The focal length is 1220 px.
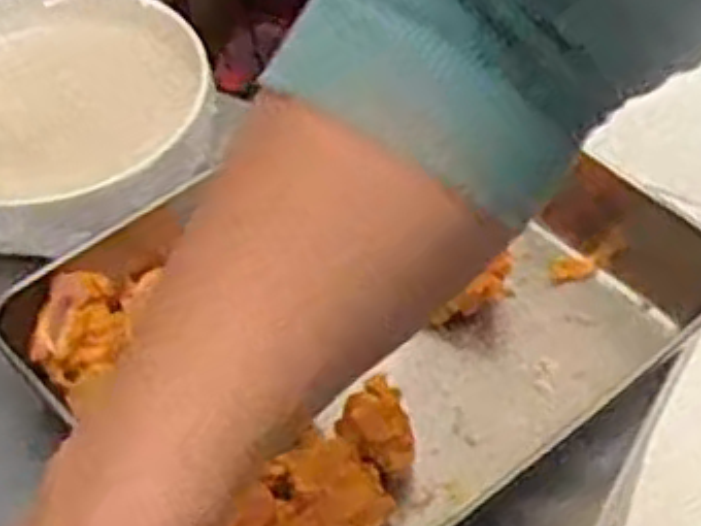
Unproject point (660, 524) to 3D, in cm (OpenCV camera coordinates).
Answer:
(21.5, 18.2, 84.4)

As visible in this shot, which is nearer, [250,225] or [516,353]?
[250,225]

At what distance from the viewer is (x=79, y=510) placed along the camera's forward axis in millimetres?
349

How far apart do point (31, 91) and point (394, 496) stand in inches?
12.60

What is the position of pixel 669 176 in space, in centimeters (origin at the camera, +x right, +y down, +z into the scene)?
(14.7, -4.0, 56.9)

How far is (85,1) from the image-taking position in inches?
29.91

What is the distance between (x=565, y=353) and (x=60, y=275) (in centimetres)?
26.3

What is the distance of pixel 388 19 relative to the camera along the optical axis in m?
0.342

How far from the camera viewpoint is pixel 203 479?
0.348 meters

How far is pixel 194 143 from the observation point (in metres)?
0.698

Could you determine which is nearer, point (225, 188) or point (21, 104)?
point (225, 188)

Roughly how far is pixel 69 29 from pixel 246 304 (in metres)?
0.452

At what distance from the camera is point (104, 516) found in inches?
13.63

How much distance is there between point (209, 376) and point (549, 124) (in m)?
0.120

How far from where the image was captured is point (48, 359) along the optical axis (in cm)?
59.5

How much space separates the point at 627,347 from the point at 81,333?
287 mm

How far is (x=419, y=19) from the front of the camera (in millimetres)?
334

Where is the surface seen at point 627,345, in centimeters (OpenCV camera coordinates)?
(14.9, 4.4, 65.7)

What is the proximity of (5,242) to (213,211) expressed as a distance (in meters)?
0.321

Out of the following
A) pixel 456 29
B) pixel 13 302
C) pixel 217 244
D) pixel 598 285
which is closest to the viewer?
pixel 456 29

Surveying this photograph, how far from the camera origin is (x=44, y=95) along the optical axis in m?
0.706

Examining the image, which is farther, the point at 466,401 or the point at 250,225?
the point at 466,401

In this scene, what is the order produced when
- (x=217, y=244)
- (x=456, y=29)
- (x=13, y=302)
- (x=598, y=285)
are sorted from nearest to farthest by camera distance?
1. (x=456, y=29)
2. (x=217, y=244)
3. (x=13, y=302)
4. (x=598, y=285)
